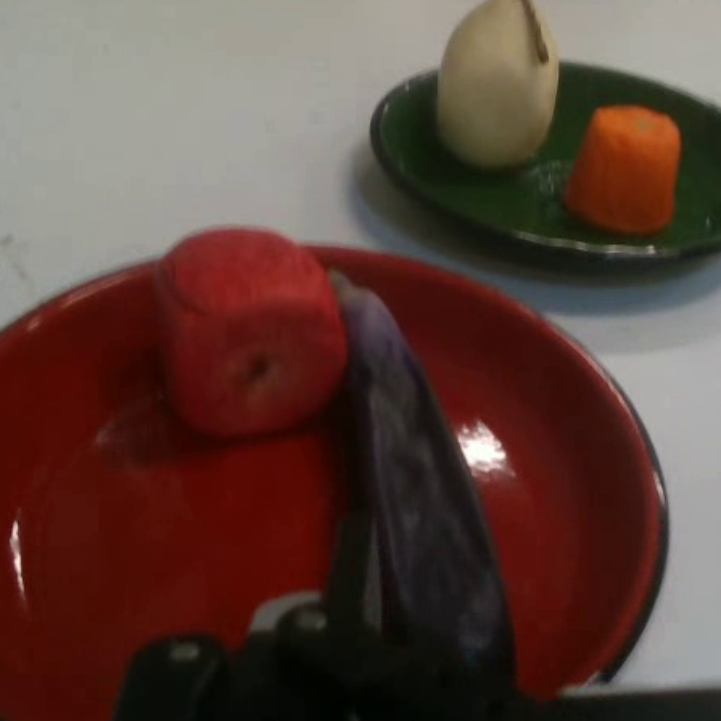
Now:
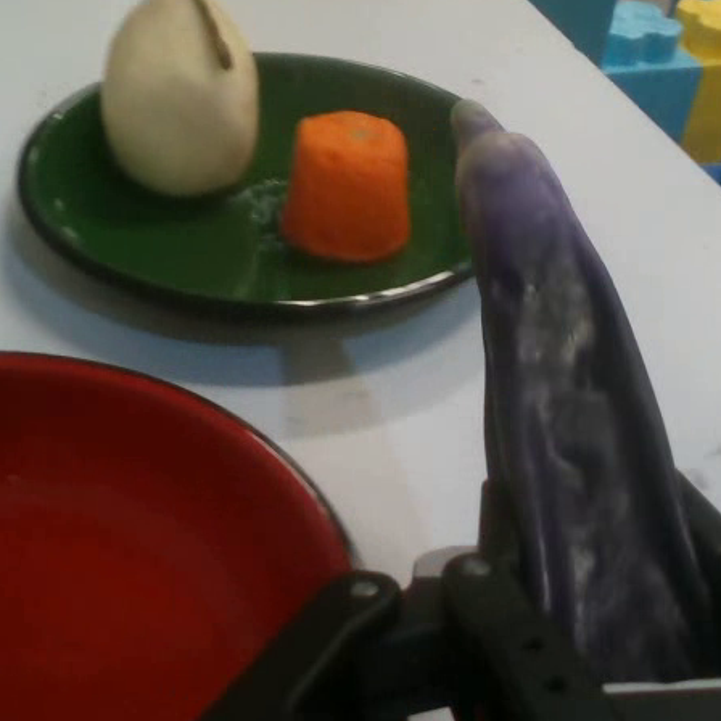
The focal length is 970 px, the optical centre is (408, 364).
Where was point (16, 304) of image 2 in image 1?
[360, 231]
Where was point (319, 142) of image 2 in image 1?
[611, 127]
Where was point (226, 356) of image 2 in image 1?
[519, 287]
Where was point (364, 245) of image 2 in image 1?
[635, 217]
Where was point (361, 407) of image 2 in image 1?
[627, 338]
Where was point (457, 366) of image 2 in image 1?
[710, 319]
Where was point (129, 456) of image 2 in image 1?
[456, 337]
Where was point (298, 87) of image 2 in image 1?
[584, 91]
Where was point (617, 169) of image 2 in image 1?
out of view
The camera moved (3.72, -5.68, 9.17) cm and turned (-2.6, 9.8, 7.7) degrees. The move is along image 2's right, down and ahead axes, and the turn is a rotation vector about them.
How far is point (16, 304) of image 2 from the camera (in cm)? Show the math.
Same point in image 1: (360, 231)
Lens distortion: small
Corrected for the turn = (360, 231) rotated by (2.6, -9.8, -7.7) degrees = (169, 201)
Disparity in x = 169 - 16 = 153 px
Pixels from centre = 169 - 408 = -239 px
Depth = (focal length * move right - pixels from centre * move ahead) / disparity = (970 * 3.72 - (-239) * 9.17) / 153 = (3608.4 - (-2191.63)) / 153 = 5800.03 / 153 = 37.9 cm
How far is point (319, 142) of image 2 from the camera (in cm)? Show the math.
Same point in image 1: (611, 127)
Lens distortion: small
Corrected for the turn = (611, 127) rotated by (2.6, -9.8, -7.7) degrees = (408, 71)
Disparity in x = 408 - 319 = 89 px
Pixels from centre = 408 - 408 = 0 px
Depth = (focal length * move right - pixels from centre * move ahead) / disparity = (970 * 3.72 - 0 * 9.17) / 89 = (3608.4 - 0) / 89 = 3608.4 / 89 = 40.5 cm
